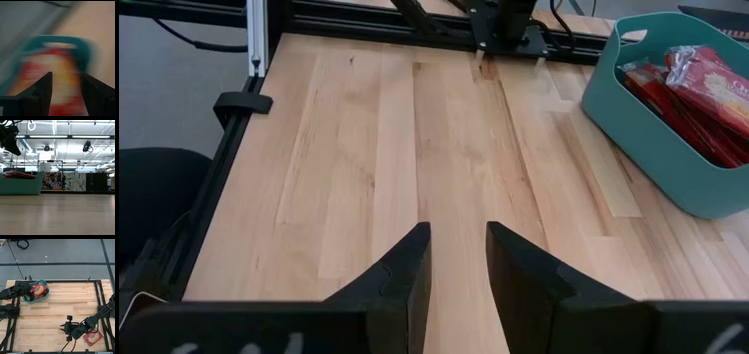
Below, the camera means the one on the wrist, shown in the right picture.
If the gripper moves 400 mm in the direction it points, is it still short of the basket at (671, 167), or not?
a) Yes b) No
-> b
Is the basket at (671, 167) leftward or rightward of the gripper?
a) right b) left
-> a
